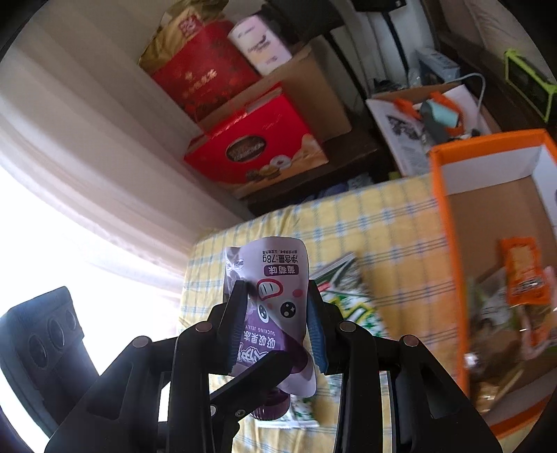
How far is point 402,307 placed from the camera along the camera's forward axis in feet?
0.558

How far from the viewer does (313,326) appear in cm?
8.9

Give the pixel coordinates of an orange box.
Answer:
(487, 244)

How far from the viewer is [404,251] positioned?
19.1 centimetres

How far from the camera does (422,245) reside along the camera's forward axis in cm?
18.1

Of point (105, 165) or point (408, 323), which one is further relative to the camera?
point (105, 165)

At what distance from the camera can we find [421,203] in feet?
0.645

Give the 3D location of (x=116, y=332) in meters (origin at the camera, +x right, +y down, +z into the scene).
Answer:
(-0.370, 0.239, 0.365)

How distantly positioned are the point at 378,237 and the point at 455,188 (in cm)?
10.8

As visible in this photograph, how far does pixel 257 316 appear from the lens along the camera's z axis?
11.1cm

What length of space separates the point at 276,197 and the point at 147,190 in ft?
1.177

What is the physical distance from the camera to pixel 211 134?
48.6 centimetres

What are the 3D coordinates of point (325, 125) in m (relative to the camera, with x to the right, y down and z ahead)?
(0.146, -0.293, 0.532)

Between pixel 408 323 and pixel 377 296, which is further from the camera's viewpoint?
pixel 377 296

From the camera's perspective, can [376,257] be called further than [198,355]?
Yes

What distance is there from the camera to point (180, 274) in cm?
42.5

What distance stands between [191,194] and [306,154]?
30.3 cm

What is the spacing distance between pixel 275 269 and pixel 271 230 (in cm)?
19.4
